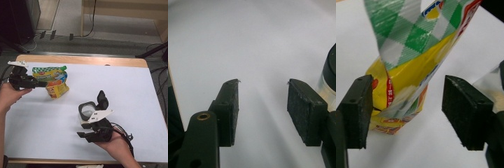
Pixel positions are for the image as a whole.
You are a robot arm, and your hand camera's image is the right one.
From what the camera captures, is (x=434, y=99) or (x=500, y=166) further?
(x=434, y=99)

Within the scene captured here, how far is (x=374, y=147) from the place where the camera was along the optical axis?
188 mm

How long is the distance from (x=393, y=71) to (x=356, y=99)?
2.7 cm

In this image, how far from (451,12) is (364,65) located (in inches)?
7.01

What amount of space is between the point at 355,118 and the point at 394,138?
144 mm

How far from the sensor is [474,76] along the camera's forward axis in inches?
13.81

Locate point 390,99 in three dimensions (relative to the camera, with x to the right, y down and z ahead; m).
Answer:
(-0.019, 0.010, 0.100)

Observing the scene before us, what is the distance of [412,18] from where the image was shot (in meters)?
0.087

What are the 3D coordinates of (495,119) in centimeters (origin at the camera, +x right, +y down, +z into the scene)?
(3.2, 1.5, 7.6)

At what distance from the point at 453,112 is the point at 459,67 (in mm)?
255

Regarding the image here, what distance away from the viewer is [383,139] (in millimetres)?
198

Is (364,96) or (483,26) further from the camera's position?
(483,26)

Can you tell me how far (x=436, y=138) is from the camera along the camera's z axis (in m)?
0.235

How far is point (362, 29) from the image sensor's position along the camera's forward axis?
28.2 cm

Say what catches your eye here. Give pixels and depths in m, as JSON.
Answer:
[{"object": "pouch", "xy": [409, 66], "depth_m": 0.092}]

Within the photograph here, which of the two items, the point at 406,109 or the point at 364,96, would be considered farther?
the point at 406,109

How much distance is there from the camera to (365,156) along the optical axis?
17.7 cm

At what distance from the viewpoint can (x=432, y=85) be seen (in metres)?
0.284
